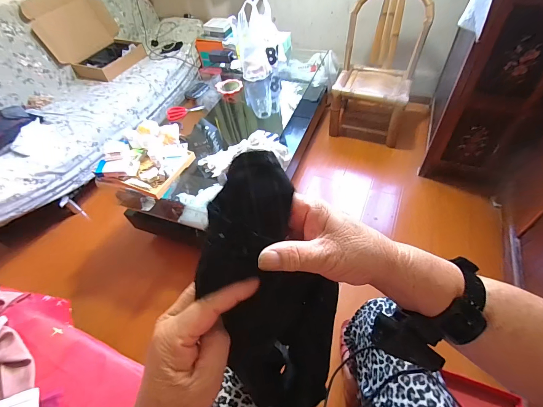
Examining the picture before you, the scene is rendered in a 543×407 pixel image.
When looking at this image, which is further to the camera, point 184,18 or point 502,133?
point 184,18

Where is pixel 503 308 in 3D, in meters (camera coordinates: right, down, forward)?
(0.194, 0.088, 0.240)

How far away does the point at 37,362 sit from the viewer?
66.1cm

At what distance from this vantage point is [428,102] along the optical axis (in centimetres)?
184.2

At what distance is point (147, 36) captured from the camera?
2.278m

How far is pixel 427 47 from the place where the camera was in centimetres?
171.3

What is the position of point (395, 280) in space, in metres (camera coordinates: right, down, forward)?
(0.103, 0.063, 0.239)

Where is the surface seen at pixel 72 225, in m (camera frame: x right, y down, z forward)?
(-1.092, 0.123, 1.615)

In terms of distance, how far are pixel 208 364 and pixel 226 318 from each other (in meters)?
0.356

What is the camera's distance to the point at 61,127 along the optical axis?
1577mm

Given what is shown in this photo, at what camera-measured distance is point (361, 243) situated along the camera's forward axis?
229 millimetres

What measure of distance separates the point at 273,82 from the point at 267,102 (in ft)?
0.365

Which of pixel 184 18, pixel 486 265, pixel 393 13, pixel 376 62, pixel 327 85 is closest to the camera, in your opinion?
pixel 486 265

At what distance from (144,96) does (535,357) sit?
2029 millimetres

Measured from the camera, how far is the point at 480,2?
2.950ft

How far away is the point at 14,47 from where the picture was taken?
5.566 feet

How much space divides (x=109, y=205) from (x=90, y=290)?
0.473 m

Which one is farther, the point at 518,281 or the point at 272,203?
the point at 518,281

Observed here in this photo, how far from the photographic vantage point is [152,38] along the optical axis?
2.271m

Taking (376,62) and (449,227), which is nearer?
(449,227)

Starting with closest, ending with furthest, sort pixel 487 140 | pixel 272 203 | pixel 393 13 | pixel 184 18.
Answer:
pixel 272 203 < pixel 487 140 < pixel 393 13 < pixel 184 18

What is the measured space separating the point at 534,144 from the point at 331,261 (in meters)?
1.275

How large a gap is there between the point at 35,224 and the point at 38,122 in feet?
1.815
